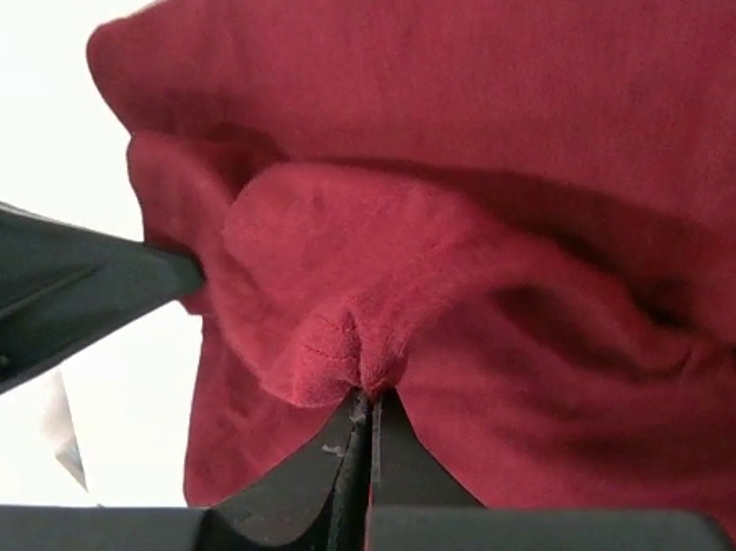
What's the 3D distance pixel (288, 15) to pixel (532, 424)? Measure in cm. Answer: ~14.6 cm
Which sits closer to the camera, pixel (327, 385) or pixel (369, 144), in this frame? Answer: pixel (327, 385)
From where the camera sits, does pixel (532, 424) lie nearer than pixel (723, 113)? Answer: no
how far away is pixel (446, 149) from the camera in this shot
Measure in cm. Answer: ~17.7 cm
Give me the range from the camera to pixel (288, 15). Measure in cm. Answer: ~20.9 cm
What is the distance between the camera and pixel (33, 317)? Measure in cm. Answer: ~23.2 cm
